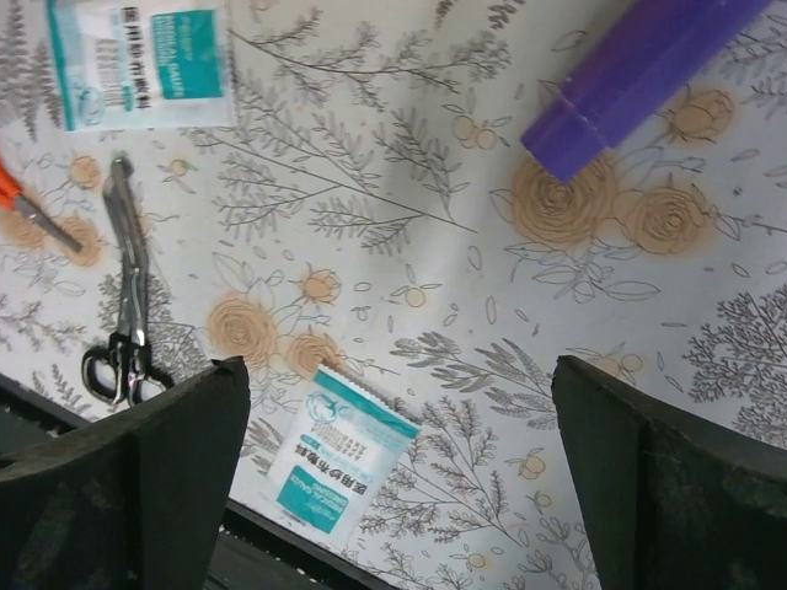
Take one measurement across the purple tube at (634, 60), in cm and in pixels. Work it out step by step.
Real size ≈ 2.9 cm
Edges: (609, 33), (669, 97)
Size in pixels = √((669 - 609)² + (97 - 33)²) = 88 px
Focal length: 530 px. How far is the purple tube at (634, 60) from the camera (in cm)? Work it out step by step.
Depth = focal length · real size / size in pixels = 530 · 2.9 / 88 = 17.5 cm
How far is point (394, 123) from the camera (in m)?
0.22
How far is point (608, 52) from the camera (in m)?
0.17
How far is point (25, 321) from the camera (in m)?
0.32
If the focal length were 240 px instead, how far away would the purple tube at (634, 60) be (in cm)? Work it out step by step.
Depth = focal length · real size / size in pixels = 240 · 2.9 / 88 = 7.9 cm
